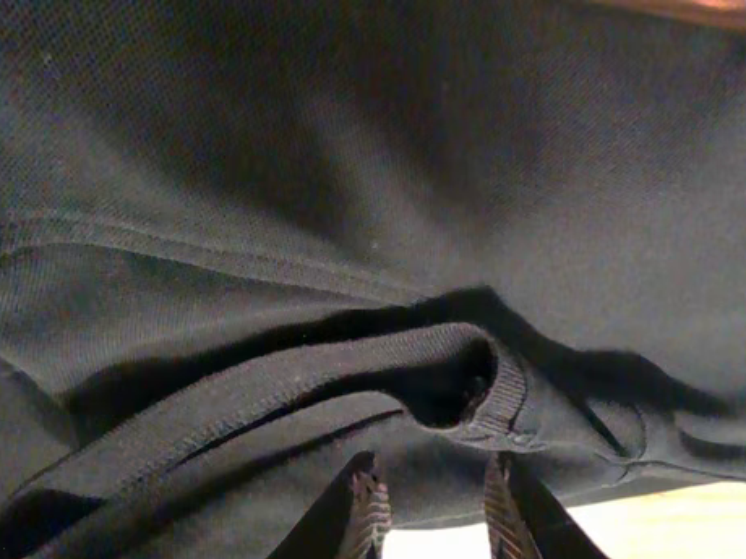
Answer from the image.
Gripper needs to go left or right to reach the dark fabric at pixel (x=344, y=208)?

The dark fabric at pixel (x=344, y=208)? left.

Quick one: in the hand's frame, is the dark fabric at pixel (x=344, y=208) up or down from the tool line, and how far?

A correction of 0.037m up.

What's the distance from my viewpoint to the dark fabric at pixel (x=344, y=208)?

Maybe 0.120m.

